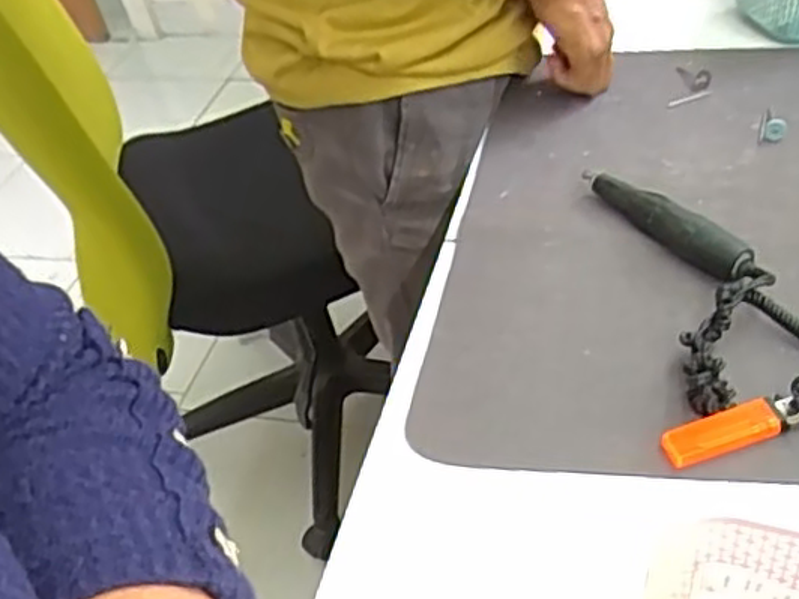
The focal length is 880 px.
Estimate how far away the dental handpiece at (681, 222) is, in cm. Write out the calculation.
Opposite edges: (593, 174), (772, 281)
Actual size ≈ 14.7 cm
Apparent size = √((772 - 593)² + (281 - 174)²) = 209 px
Distance = focal length × actual size / apparent size = 880 × 14.7 / 209 = 61.9 cm
